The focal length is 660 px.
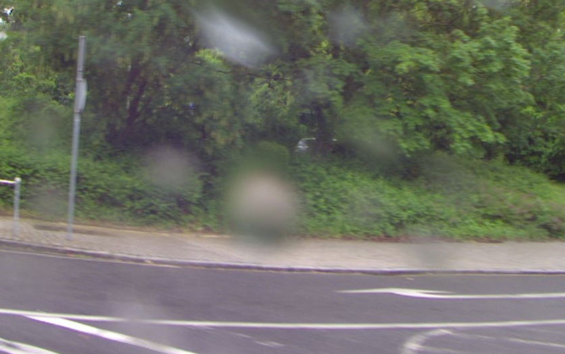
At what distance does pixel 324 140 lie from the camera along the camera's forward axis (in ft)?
78.4

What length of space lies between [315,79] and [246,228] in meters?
6.12

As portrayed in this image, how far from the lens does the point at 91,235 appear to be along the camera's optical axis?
13.2 metres

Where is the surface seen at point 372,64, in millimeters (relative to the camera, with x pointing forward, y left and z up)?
(21497, -2785, 3417)

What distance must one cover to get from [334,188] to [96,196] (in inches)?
291

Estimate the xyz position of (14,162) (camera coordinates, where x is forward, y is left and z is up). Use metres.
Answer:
(14.42, 6.07, 0.31)

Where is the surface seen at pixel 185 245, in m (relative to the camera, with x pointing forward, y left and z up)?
(13.41, 2.00, -1.35)

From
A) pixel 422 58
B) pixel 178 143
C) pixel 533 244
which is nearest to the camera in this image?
pixel 178 143

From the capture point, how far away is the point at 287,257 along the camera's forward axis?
13038 mm

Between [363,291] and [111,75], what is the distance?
755 centimetres

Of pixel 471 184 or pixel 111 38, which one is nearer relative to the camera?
pixel 111 38

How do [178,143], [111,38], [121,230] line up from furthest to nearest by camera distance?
[178,143]
[121,230]
[111,38]

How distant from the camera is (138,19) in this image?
12925 mm

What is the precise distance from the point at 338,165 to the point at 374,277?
8911 millimetres

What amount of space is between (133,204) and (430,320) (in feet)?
29.8

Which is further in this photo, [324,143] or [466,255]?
[324,143]

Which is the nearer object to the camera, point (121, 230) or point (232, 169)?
point (121, 230)

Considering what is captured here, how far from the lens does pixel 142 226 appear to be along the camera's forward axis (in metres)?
15.2

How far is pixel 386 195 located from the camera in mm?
20233

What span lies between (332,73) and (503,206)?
23.3 feet

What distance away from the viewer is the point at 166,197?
1564cm

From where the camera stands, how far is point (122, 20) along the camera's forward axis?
16457 mm

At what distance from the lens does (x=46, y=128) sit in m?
16.2
